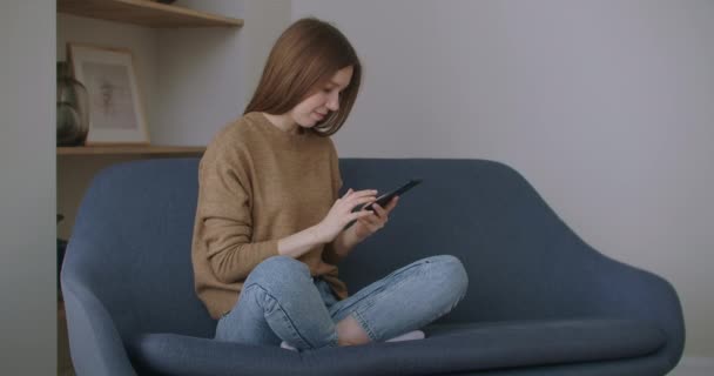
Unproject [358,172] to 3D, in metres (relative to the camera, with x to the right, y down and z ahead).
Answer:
(0.00, -0.04, 2.60)

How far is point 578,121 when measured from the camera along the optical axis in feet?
11.1

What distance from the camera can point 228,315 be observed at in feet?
6.70

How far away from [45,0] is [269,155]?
2.43 ft

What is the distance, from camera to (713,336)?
130 inches

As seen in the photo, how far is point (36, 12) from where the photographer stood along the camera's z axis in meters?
2.40

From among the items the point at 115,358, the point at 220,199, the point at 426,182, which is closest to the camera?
the point at 115,358

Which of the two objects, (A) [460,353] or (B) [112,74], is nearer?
(A) [460,353]

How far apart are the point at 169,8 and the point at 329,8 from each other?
877mm

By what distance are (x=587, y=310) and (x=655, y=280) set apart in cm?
25

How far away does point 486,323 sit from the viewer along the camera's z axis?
2.38 meters

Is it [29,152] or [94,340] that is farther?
[29,152]

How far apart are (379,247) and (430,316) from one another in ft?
1.73

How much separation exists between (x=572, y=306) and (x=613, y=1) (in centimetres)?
122

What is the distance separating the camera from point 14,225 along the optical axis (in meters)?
2.37

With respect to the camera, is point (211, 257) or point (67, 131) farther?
point (67, 131)

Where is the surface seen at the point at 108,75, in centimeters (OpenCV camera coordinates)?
(-79, -36, 310)

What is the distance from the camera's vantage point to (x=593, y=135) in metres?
3.36

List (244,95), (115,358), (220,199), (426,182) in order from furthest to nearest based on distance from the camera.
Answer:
(244,95)
(426,182)
(220,199)
(115,358)

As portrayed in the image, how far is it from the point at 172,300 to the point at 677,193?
1.85 m

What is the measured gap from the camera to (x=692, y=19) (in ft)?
10.6

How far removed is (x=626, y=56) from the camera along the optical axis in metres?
3.30

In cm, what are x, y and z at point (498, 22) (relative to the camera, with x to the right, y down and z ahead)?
(50, -59, 345)
